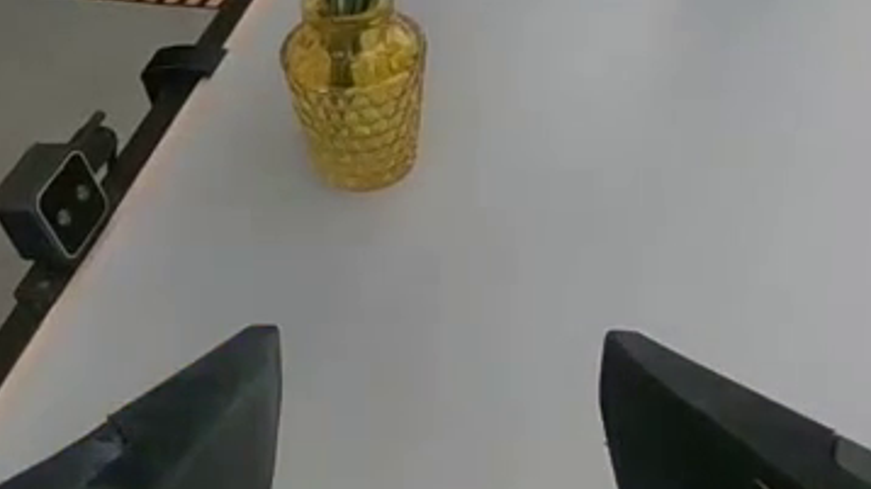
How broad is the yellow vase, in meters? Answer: 0.066 meters
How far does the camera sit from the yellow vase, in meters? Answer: 0.383 meters
